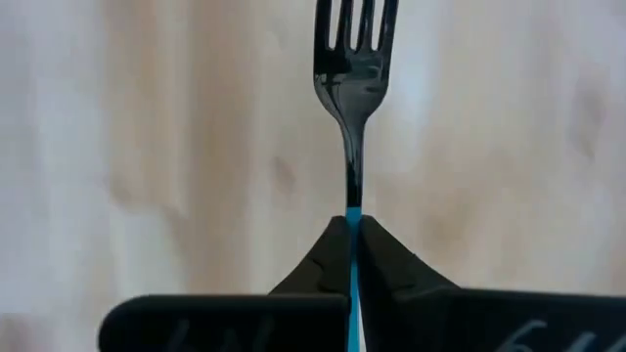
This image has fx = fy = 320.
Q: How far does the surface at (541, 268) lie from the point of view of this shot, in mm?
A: Depth: 176 mm.
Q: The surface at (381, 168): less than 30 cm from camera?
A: yes
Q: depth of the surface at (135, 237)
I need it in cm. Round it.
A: Estimated at 19 cm.
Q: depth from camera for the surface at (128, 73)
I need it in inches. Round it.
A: It's about 7 in away.
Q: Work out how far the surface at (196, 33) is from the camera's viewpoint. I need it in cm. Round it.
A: Approximately 17 cm.
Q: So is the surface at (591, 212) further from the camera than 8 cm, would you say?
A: yes
